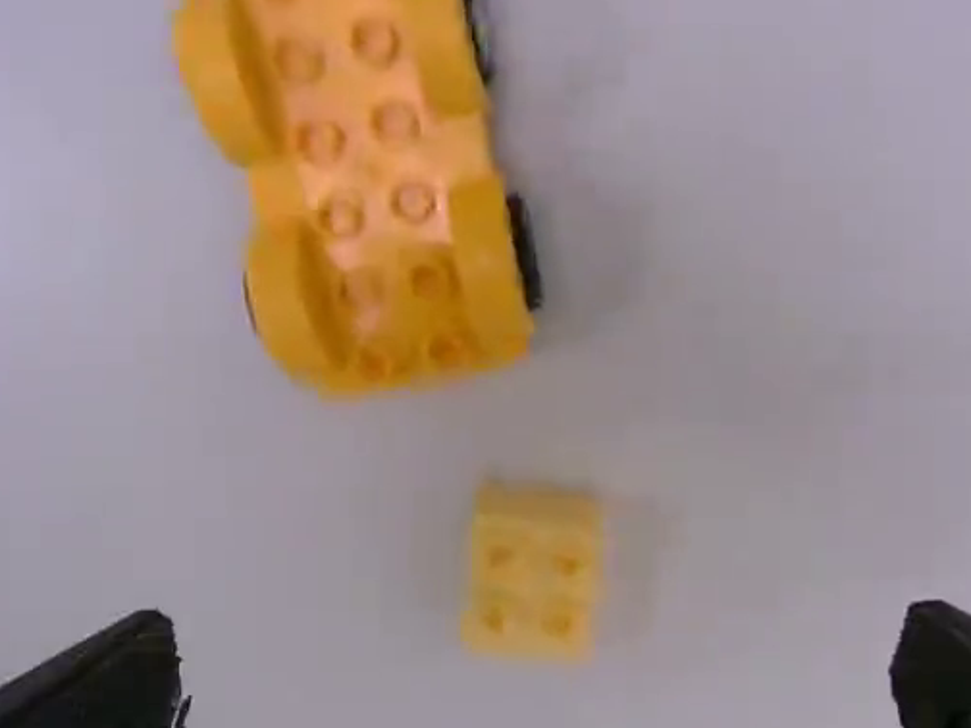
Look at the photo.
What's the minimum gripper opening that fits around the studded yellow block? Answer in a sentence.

I'd estimate 3.2 centimetres.

